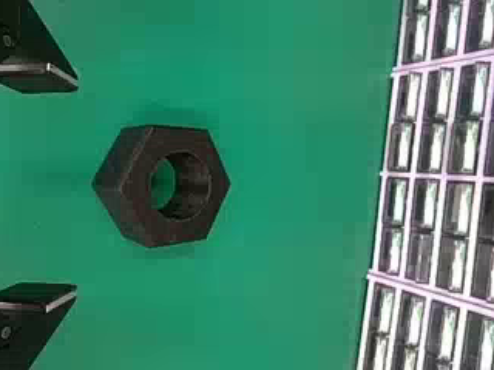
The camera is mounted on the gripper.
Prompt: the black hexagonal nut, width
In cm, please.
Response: 9.7

